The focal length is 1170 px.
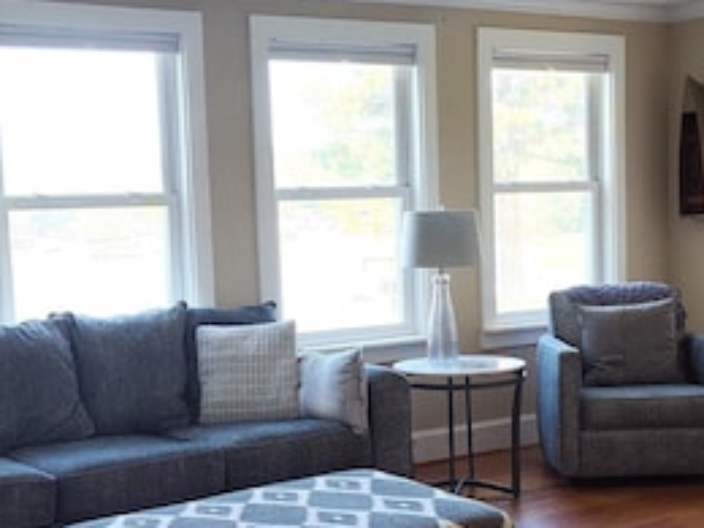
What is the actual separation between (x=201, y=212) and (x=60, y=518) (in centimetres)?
177

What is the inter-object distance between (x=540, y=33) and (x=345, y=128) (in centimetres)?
126

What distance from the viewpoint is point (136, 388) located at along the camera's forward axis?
4.52 meters

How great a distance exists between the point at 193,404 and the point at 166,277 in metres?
0.79

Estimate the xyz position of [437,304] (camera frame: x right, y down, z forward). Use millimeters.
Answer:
(377, 182, 5194)

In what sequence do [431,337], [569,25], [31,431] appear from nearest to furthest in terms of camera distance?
1. [31,431]
2. [431,337]
3. [569,25]

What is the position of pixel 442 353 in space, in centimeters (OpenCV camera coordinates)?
(40, 40, 520)

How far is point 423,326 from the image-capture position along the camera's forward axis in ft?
19.4

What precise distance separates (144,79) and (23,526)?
2.18 metres

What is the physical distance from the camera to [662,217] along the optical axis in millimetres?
6770

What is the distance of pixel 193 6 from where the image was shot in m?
5.21

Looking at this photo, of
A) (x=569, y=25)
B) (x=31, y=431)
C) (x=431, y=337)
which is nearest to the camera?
(x=31, y=431)

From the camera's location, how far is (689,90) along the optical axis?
6.53 metres

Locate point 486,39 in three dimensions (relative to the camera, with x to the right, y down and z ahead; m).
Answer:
(0.68, -1.14, 6.03)

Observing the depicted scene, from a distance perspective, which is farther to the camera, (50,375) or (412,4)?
(412,4)

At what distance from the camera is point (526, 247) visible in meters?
6.33

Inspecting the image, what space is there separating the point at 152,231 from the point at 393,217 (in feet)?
4.20

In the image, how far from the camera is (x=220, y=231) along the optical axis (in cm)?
530

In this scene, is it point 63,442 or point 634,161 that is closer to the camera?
point 63,442

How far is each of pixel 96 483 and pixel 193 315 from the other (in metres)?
1.09

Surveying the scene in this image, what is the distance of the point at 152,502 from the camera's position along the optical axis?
4019mm

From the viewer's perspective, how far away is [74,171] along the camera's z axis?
196 inches
